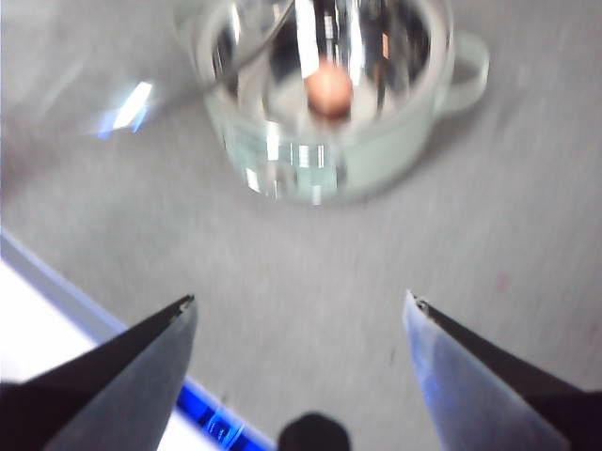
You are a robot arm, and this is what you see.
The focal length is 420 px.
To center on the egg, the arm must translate right.
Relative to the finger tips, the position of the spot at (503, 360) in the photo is lower.
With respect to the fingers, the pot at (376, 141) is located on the right.
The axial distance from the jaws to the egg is 0.374 metres.
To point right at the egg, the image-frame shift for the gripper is up.
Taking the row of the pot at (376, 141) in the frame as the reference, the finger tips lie below it.
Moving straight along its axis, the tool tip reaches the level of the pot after 0.242 metres.
